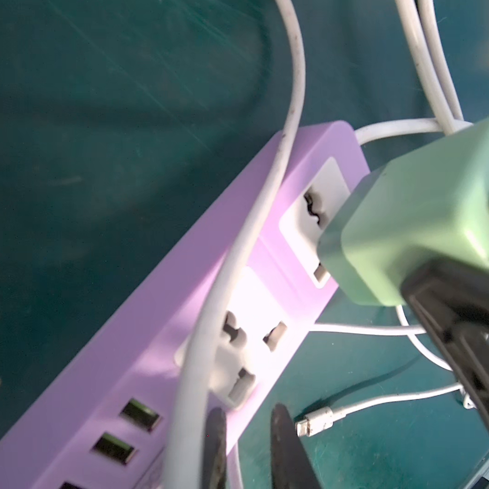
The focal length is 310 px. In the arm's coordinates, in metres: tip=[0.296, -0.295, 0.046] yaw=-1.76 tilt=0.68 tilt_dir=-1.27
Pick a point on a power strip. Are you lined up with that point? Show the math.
Power strip: at (89, 438)
Going straight down, the gripper lands at: (241, 406)
Gap right in the image ≈ -0.042 m
Gap up in the image ≈ 0.008 m (measured in the arm's xy plane; from this camera angle, the point appears below the landing spot)
Image right, in the arm's axes = (cos(yaw), sin(yaw)) = (cos(-1.76), sin(-1.76)) = (-0.188, -0.982)
Image up, in the arm's axes = (-sin(yaw), cos(yaw)) = (0.982, -0.188)
Move = gap right · image right + gap up · image up = -0.042 · (-0.188, -0.982) + 0.008 · (0.982, -0.188) = (0.016, 0.040) m
Target = tip + move = (0.296, -0.295) + (0.016, 0.040) = (0.312, -0.255) m
Length of the move = √(0.016² + 0.040²) = 0.043 m
Lined up (within 0.02 m)? 0.043 ≥ 0.02, so no
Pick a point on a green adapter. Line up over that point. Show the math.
Green adapter: at (415, 213)
Going straight down, the gripper lands at: (241, 406)
Gap right in the image ≈ 0.034 m
Gap up in the image ≈ 0.057 m
Image right, in the arm's axes = (cos(yaw), sin(yaw)) = (cos(-1.76), sin(-1.76)) = (-0.188, -0.982)
Image up, in the arm's axes = (-sin(yaw), cos(yaw)) = (0.982, -0.188)
Move = gap right · image right + gap up · image up = 0.034 · (-0.188, -0.982) + 0.057 · (0.982, -0.188) = (0.050, -0.044) m
Target = tip + move = (0.296, -0.295) + (0.050, -0.044) = (0.346, -0.339) m
Length of the move = √(0.050² + (-0.044)²) = 0.067 m
Already lined up (within 0.02 m)? 0.067 ≥ 0.02, so no
